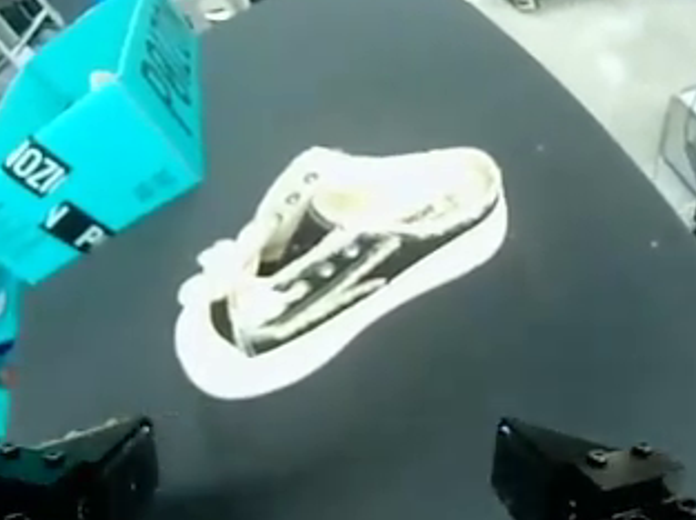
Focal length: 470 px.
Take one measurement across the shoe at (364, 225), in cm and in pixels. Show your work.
Real size: about 25.6 cm
Edges: (177, 346), (480, 152)
Size in the image = sqrt((480 - 177)^2 + (346 - 152)^2) = 360 px
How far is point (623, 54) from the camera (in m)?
1.29
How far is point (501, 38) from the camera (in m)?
0.44
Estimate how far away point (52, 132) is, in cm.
38.6
